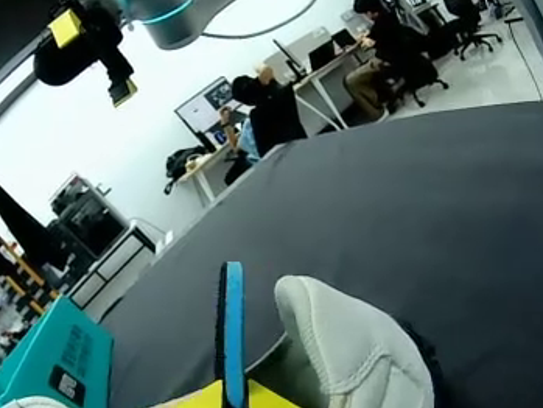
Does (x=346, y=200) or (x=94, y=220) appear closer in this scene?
(x=346, y=200)

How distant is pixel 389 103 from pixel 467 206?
10.638 ft

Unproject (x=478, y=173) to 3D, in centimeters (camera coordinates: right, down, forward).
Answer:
(20.8, -3.8, 28.3)

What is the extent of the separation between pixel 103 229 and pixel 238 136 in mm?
1299

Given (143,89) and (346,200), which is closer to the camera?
(346,200)

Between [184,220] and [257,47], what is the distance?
1.974 meters

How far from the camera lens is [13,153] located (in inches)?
92.75

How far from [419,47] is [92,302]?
4016mm

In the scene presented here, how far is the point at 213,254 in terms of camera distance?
0.571 m

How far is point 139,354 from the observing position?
0.427 meters

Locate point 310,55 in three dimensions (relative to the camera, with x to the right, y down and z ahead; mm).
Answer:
(408, -1482, 3021)

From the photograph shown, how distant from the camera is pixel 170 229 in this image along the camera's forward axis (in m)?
2.932

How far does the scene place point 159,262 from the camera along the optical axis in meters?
0.793

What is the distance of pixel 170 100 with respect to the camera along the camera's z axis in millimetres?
2925

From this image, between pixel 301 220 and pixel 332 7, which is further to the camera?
pixel 332 7

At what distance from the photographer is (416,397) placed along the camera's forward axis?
81mm

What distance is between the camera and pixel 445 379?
15.1 centimetres
